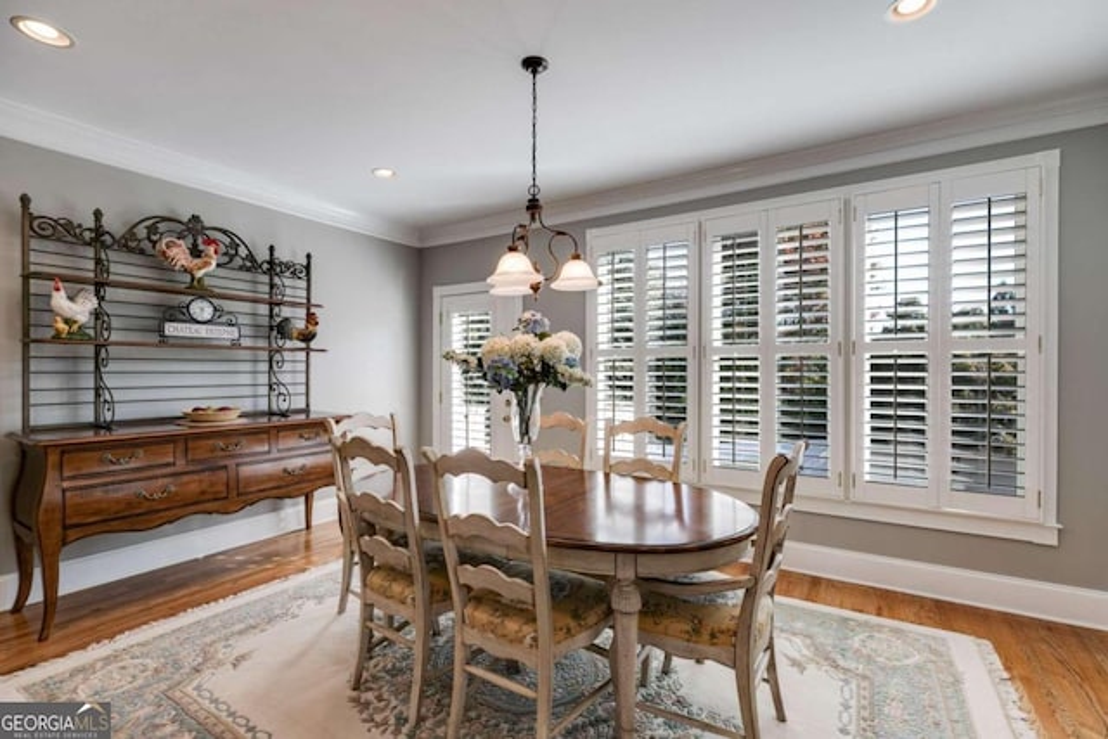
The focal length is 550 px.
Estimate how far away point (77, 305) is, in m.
2.973
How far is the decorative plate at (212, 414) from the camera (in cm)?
335.9
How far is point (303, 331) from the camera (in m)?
4.125
